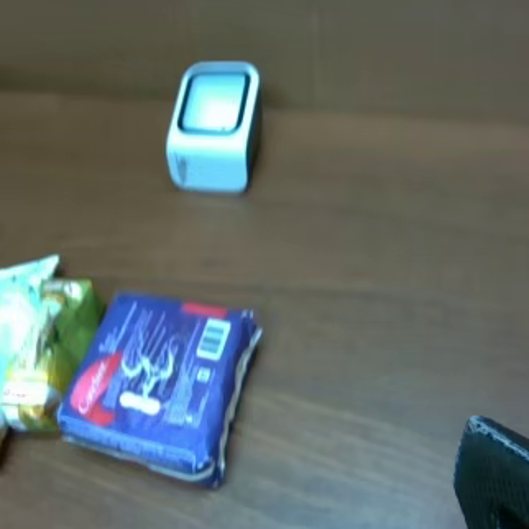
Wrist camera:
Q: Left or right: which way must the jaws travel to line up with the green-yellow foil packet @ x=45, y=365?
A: Left
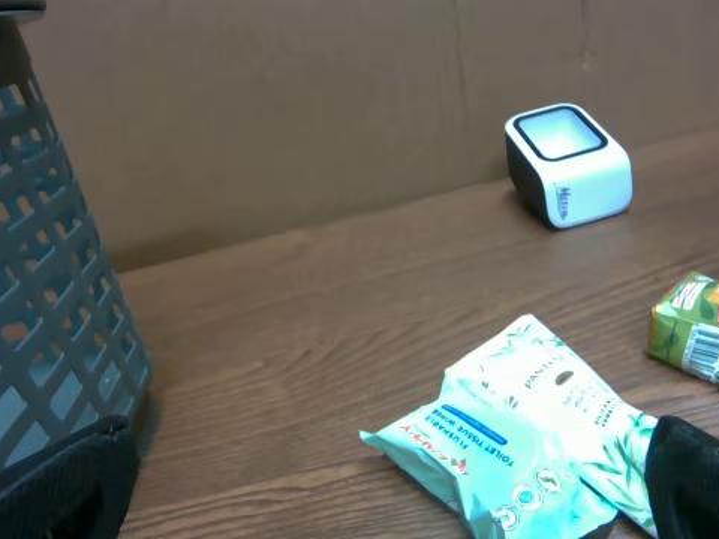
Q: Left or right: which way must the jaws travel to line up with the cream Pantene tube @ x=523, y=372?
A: Right
